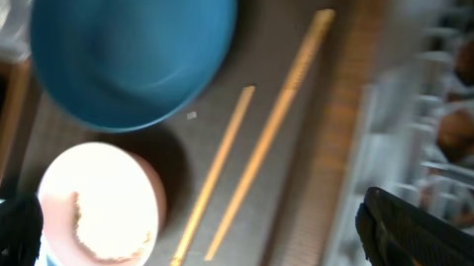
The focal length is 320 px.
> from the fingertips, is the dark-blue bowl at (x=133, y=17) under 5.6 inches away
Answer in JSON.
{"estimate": false}
